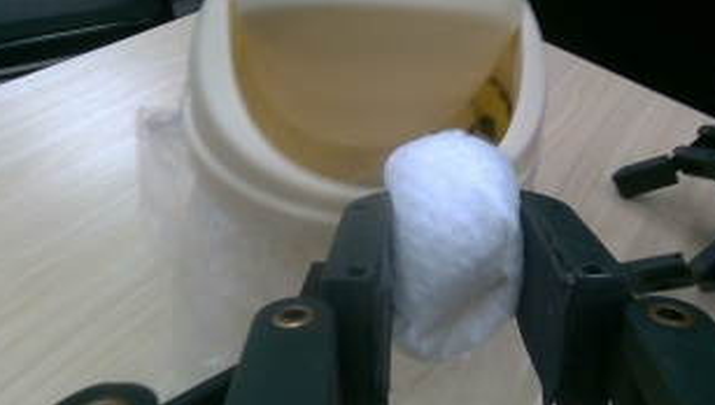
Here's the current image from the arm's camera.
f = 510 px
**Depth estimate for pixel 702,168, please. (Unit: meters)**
0.308

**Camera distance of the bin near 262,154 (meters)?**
0.151

